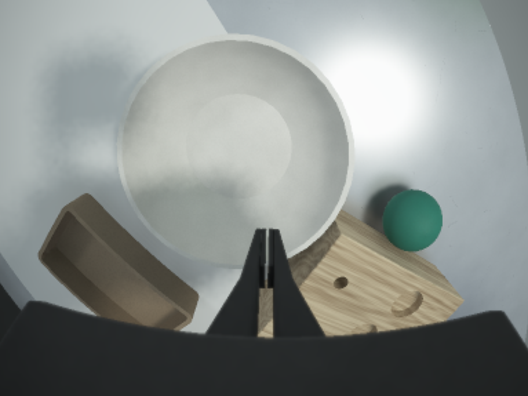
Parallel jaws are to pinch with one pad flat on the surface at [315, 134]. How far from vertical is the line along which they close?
49°.
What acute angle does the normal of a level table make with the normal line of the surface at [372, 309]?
0°.
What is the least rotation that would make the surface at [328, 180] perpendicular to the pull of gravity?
63°.
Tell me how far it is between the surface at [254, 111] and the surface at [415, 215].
11 cm.
